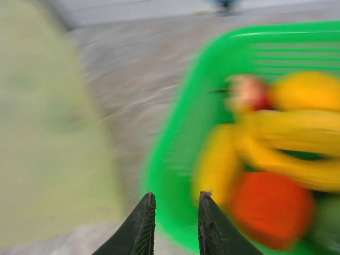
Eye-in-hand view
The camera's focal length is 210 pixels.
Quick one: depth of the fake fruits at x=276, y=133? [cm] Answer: 22.0 cm.
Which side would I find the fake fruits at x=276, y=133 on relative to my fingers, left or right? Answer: Right.
